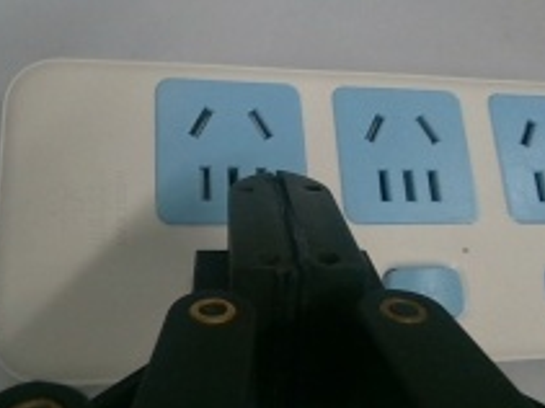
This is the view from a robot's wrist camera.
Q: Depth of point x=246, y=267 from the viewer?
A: ~7.7 cm
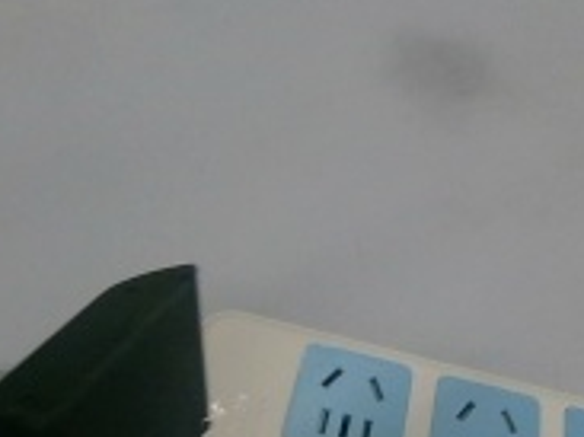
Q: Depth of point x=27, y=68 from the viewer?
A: ~32.6 cm
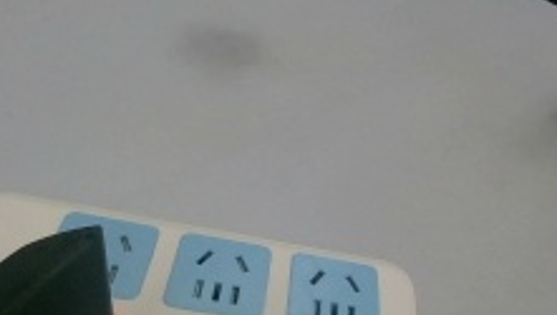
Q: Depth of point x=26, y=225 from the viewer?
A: ~20.0 cm
